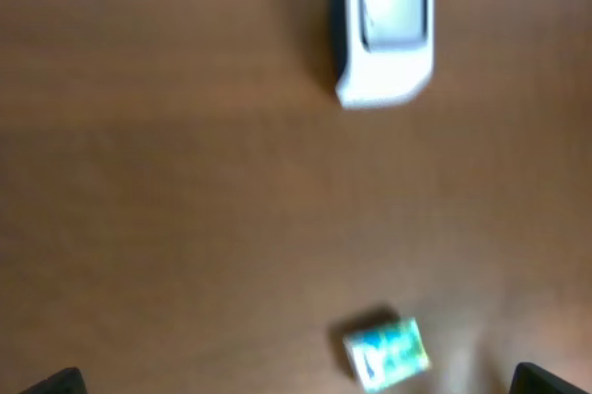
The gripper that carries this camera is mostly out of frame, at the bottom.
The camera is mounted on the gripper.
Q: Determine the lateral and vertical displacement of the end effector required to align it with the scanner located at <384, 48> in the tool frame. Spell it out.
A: Right by eight centimetres, then up by six centimetres.
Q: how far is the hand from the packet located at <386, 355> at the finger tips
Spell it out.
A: Thirty-four centimetres.
